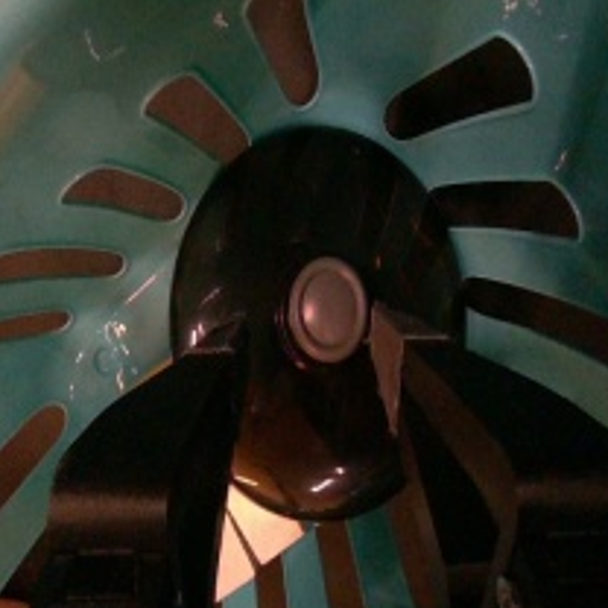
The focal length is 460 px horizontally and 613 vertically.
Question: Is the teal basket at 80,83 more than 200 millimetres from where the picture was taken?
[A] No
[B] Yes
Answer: [A]

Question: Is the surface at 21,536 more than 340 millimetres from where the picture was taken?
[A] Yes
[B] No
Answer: [B]

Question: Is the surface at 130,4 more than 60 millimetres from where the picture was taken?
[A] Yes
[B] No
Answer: [A]

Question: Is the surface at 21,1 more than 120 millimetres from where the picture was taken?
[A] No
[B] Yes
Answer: [A]

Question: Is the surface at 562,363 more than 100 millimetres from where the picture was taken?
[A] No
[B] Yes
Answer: [B]

